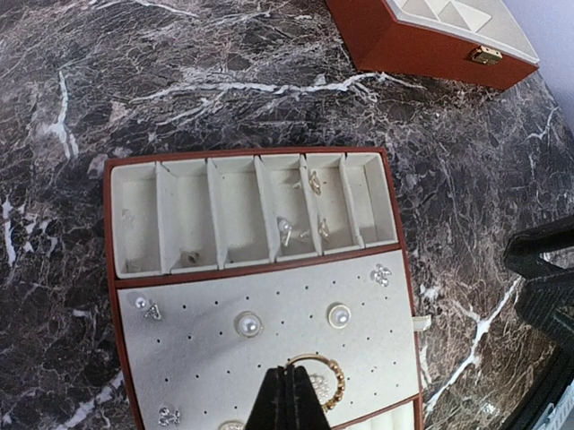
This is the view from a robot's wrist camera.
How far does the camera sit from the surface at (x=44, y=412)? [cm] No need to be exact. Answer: 11 centimeters.
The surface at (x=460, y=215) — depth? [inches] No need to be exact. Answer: 8 inches.
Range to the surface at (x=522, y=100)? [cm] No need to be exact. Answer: 29 centimeters.
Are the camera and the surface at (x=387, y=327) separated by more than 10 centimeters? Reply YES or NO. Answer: YES.
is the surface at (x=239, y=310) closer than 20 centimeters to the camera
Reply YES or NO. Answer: YES.
